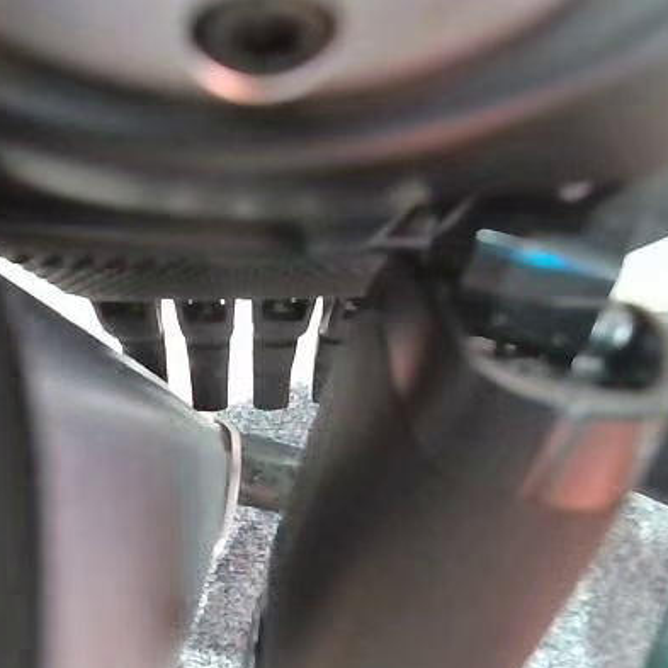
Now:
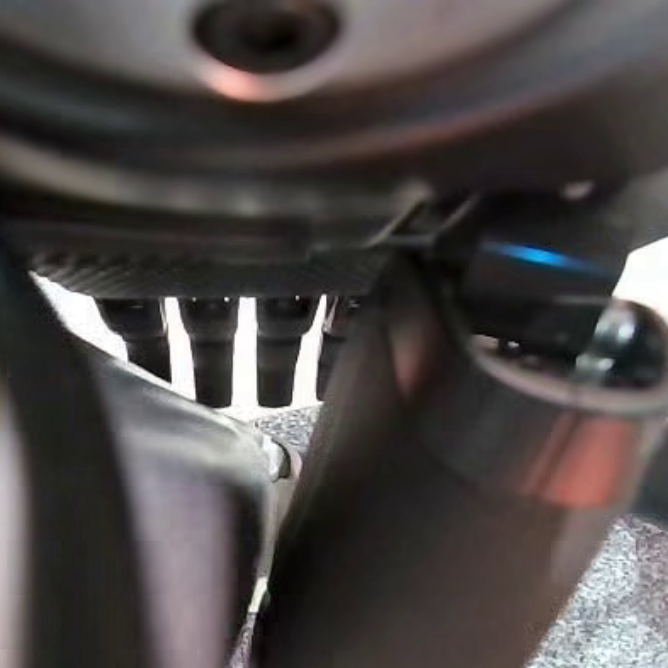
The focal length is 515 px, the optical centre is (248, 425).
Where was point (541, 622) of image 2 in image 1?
on the gripper
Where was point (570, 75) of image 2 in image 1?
on the gripper
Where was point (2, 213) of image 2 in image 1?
on the gripper
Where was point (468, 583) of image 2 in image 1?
on the gripper
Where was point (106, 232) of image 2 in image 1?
on the gripper
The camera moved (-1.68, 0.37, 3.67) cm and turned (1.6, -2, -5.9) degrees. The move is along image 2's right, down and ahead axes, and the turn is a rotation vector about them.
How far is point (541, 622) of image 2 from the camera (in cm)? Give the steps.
In image 1: it moves with the camera, so can't triangulate
Estimated depth ≈ 6.4 cm
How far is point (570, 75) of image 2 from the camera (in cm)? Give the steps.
In image 1: it moves with the camera, so can't triangulate
Estimated depth ≈ 4.3 cm
